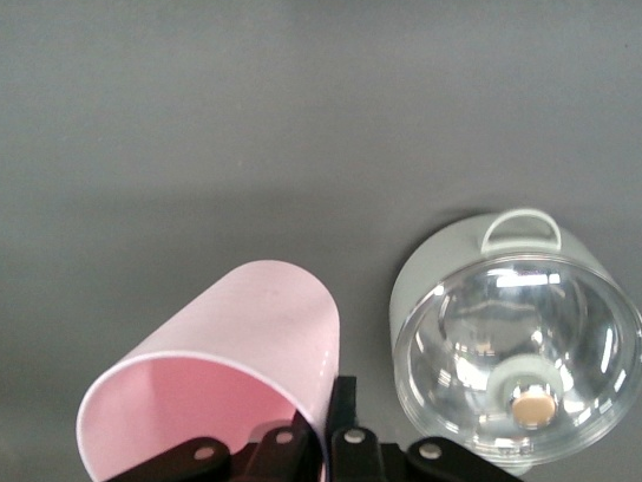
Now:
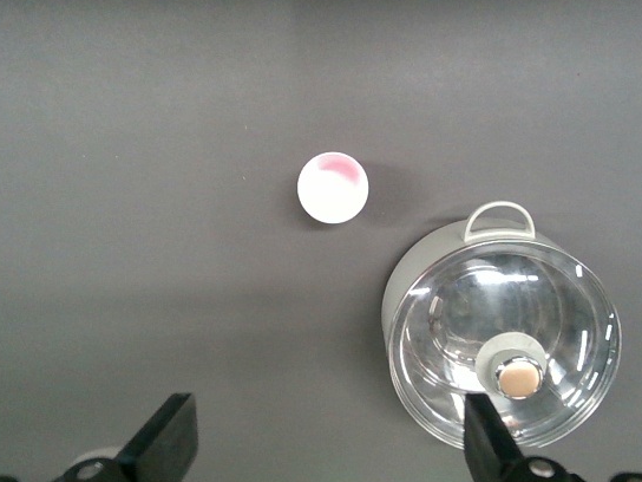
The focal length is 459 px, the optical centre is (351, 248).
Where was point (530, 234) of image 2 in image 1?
[556, 245]
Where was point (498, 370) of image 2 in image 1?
[512, 397]
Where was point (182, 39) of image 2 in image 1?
[162, 4]
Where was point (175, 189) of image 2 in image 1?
[166, 175]
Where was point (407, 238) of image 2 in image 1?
[419, 229]
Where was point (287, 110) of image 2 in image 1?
[285, 87]
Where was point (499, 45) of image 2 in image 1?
[534, 10]
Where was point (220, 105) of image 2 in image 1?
[209, 82]
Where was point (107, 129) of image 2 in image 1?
[88, 108]
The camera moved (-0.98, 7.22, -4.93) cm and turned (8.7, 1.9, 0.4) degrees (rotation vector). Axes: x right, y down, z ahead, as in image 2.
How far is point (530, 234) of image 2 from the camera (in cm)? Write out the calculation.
Match in image 1: (556, 245)
Lens distortion: small
Corrected for the turn = (556, 245) rotated by (-8.7, -1.9, -0.4) degrees = (540, 313)
Disparity in y = 313 − 234 = 79 px
Pixels from centre = 313 − 248 = 65 px
Depth = (focal length × move down − pixels from centre × move ahead) / disparity = (459 × 7.22 − 65 × (-4.93)) / 79 = (3313.98 − (-320.45)) / 79 = 3634.43 / 79 = 46.0 cm
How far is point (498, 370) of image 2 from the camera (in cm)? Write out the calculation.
Match in image 1: (512, 397)
Lens distortion: small
Corrected for the turn = (512, 397) rotated by (-8.7, -1.9, -0.4) degrees = (506, 475)
Disparity in y = 475 − 370 = 105 px
Pixels from centre = 475 − 248 = 227 px
Depth = (focal length × move down − pixels from centre × move ahead) / disparity = (459 × 7.22 − 227 × (-4.93)) / 105 = (3313.98 − (-1119.11)) / 105 = 4433.09 / 105 = 42.2 cm
